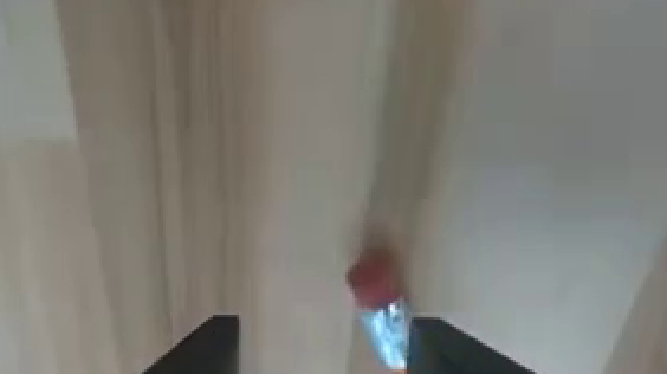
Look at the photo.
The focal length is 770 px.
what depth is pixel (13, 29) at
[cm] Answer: Estimated at 10.2 cm.
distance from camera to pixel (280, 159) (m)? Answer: The camera is 0.113 m from pixel (280, 159).
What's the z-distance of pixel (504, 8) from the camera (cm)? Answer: Close to 9.8 cm.
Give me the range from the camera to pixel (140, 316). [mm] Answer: Close to 135 mm.
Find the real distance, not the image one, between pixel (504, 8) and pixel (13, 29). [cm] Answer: The distance is about 6.5 cm.
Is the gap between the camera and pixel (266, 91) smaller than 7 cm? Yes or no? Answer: no
